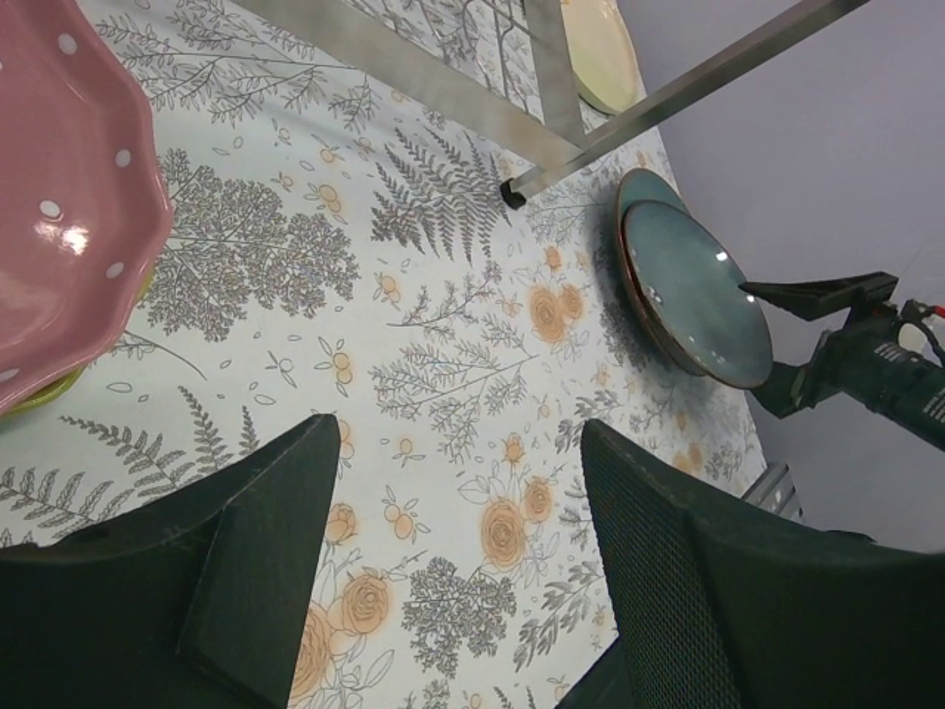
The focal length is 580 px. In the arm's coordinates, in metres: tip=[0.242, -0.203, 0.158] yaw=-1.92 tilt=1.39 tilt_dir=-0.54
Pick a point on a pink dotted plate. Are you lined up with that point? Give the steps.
Pink dotted plate: at (83, 198)
Where the gripper would land if it went straight down: (218, 499)
Gap right in the image: about -0.081 m
Gap up in the image: about 0.090 m
Image right, in the arm's axes = (cos(yaw), sin(yaw)) = (cos(-1.92), sin(-1.92)) = (-0.342, -0.940)
Image up, in the arm's axes = (-sin(yaw), cos(yaw)) = (0.940, -0.342)
Move = gap right * image right + gap up * image up = -0.081 * (-0.342, -0.940) + 0.090 * (0.940, -0.342) = (0.112, 0.045) m
Target = tip + move = (0.242, -0.203) + (0.112, 0.045) = (0.354, -0.158) m
Distance to move = sqrt(0.112^2 + 0.045^2) = 0.121 m
Lined up (within 0.02 m)? 0.121 >= 0.02, so no
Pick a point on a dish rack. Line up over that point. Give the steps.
Dish rack: at (547, 132)
Where the gripper would land if it went straight down: (218, 499)
Gap right in the image: about 0.125 m
Gap up in the image: about 0.232 m
Image right, in the arm's axes = (cos(yaw), sin(yaw)) = (cos(-1.92), sin(-1.92)) = (-0.342, -0.940)
Image up, in the arm's axes = (-sin(yaw), cos(yaw)) = (0.940, -0.342)
Move = gap right * image right + gap up * image up = 0.125 * (-0.342, -0.940) + 0.232 * (0.940, -0.342) = (0.175, -0.197) m
Target = tip + move = (0.242, -0.203) + (0.175, -0.197) = (0.417, -0.400) m
Distance to move = sqrt(0.175^2 + (-0.197)^2) = 0.264 m
Already lined up (within 0.02 m)? 0.264 >= 0.02, so no
